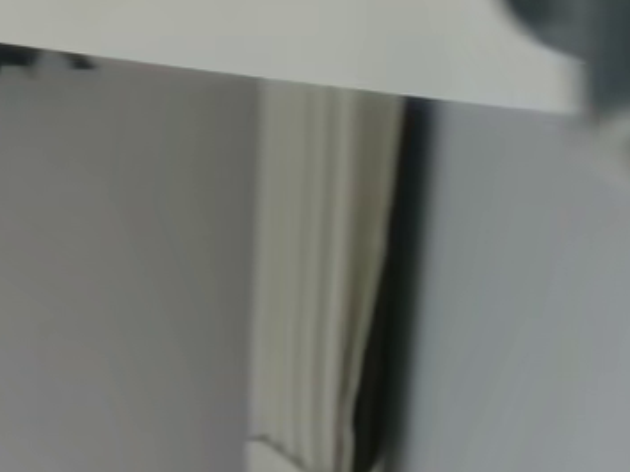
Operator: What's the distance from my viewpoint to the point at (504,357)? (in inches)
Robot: 35.8 inches.
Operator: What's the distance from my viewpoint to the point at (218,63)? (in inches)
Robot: 23.9 inches.
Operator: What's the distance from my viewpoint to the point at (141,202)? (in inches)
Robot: 59.0 inches.
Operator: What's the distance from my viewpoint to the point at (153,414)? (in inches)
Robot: 57.8 inches.
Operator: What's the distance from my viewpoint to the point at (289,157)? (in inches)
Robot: 48.6 inches.
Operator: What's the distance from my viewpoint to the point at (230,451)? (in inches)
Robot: 58.1 inches.
